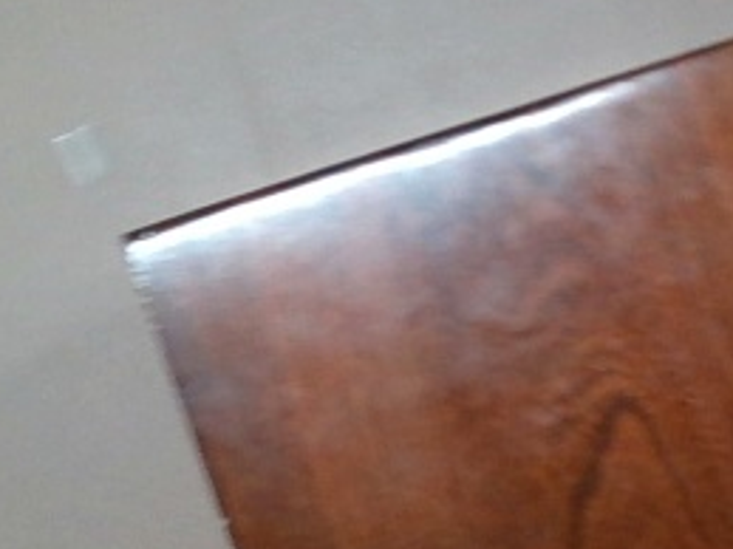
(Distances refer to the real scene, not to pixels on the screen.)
Measure how far the spot at x=355, y=386 and the spot at x=428, y=125 are from each other.
Answer: about 10 inches
Of the spot at x=41, y=222 and the spot at x=355, y=386, which has the smaller depth?
Answer: the spot at x=355, y=386
The spot at x=488, y=394 — depth?
Answer: about 16 inches
Report the point-to-point distance between the spot at x=434, y=196 and the spot at x=41, y=222.
Answer: about 12 inches
Estimate depth: the spot at x=208, y=191.
Answer: about 25 inches
Is the spot at x=428, y=125 more than 10 inches from where the picture was taken?
Answer: yes
Distance, the spot at x=488, y=394 to the spot at x=208, y=191?
Answer: about 11 inches
